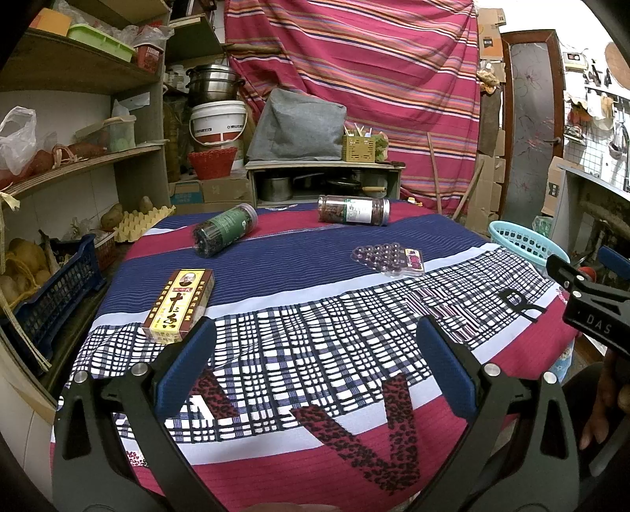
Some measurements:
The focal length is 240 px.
Of the spot at pixel (440, 392) and the spot at pixel (323, 104), the one sitting further away is the spot at pixel (323, 104).
When the spot at pixel (289, 401) and the spot at pixel (210, 161) are compared by camera distance, the farther is the spot at pixel (210, 161).
Of the two, the spot at pixel (219, 137) and the spot at pixel (405, 110), the one nearest the camera is the spot at pixel (219, 137).
The camera sees the spot at pixel (299, 126) at a depth of 1.03 meters.
